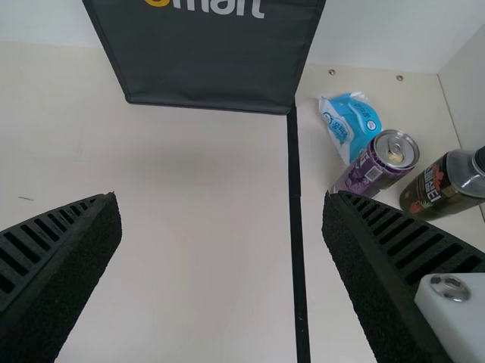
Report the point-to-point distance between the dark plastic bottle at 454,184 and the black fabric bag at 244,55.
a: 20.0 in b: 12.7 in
b
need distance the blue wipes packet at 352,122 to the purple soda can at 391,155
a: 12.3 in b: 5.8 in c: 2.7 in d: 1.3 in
b
